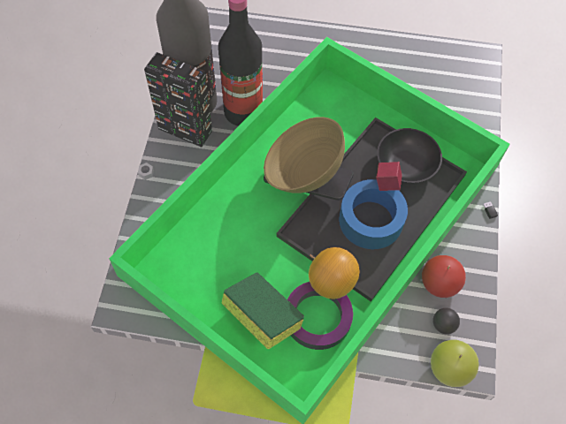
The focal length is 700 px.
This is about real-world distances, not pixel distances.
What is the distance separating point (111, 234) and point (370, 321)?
3.361 feet

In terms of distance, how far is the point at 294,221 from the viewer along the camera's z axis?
4.076 feet

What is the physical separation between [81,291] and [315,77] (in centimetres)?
87.8

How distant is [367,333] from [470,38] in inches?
57.81

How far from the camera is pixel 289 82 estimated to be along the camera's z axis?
51.21 inches

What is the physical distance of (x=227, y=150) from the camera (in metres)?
1.240

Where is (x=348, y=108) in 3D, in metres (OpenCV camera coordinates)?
(0.128, -0.202, 1.364)

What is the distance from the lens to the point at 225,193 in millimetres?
1269

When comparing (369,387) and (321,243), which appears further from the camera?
(369,387)

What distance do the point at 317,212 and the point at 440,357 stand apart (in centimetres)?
33.3

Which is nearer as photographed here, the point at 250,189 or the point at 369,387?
the point at 250,189

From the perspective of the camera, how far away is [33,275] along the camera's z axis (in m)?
1.843

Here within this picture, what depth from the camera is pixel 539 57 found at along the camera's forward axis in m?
2.223

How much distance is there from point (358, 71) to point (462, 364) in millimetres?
589

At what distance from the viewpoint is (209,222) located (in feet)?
4.073

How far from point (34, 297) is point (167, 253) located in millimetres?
768

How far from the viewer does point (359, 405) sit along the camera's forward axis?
1.702m

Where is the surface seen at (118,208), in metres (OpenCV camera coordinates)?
(-0.460, -0.009, 1.942)

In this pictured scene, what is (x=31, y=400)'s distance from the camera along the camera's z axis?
66.48 inches

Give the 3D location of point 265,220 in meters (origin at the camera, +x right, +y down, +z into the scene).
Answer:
(-0.031, 0.015, 1.245)
